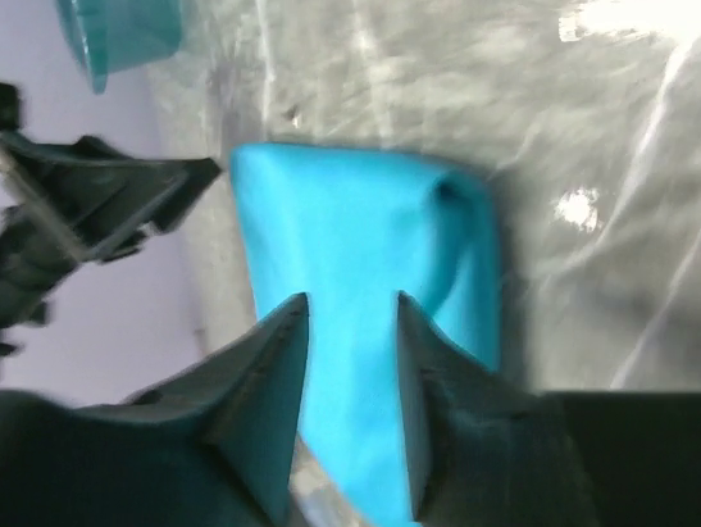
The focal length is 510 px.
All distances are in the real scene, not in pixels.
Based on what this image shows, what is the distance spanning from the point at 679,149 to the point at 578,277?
4.5 centimetres

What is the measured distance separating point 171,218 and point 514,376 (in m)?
0.300

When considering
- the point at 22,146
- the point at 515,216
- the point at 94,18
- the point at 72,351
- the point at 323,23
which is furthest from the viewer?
the point at 72,351

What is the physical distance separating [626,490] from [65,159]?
36.7 cm

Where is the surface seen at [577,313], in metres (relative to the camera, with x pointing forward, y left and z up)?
(0.141, -0.065, -0.014)

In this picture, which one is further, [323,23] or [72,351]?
[72,351]

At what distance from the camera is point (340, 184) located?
20.7 cm

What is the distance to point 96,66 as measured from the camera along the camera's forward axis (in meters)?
0.414

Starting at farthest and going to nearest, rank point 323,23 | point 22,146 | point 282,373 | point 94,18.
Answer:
point 94,18 > point 22,146 > point 323,23 > point 282,373

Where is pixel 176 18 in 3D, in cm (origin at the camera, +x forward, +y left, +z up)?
(44.8, 15.7, 22.1)

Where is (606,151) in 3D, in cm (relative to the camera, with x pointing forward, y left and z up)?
(11.9, -6.3, 2.7)

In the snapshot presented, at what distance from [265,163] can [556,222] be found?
0.183 meters

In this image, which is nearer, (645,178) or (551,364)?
(645,178)

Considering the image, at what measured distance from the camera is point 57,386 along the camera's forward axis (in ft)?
2.638

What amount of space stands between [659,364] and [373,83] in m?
0.144

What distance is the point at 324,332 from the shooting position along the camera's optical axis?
0.260m

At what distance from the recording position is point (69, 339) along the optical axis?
79.2 centimetres

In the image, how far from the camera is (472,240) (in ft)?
0.510

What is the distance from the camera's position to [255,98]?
332 mm

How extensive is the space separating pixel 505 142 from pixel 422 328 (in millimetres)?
69

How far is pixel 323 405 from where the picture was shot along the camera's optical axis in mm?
283

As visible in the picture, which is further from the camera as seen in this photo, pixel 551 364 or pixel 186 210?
pixel 186 210

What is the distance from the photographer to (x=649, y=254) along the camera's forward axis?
0.117 meters
